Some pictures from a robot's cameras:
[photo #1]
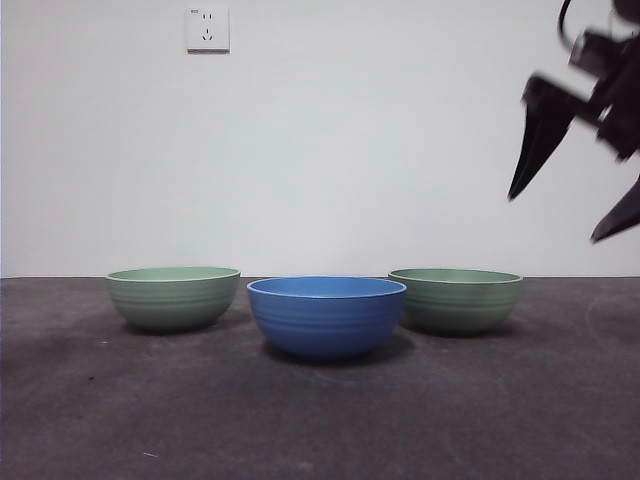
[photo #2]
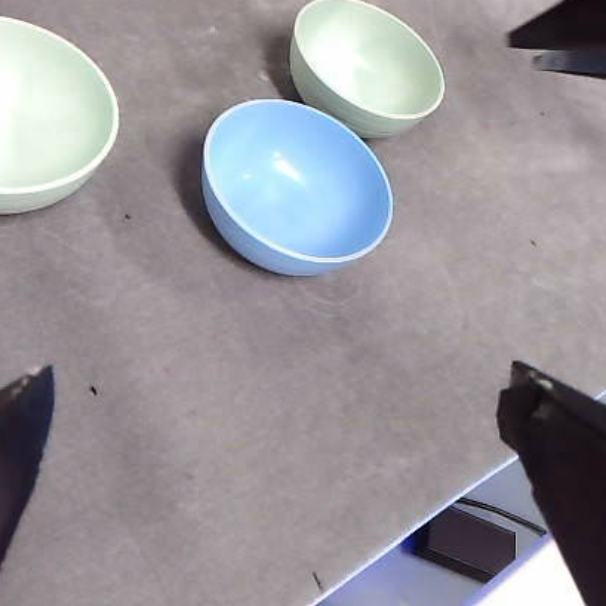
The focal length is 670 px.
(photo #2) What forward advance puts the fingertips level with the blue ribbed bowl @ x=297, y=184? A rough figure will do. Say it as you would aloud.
Thirty-eight centimetres

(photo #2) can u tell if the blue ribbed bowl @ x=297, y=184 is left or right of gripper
Right

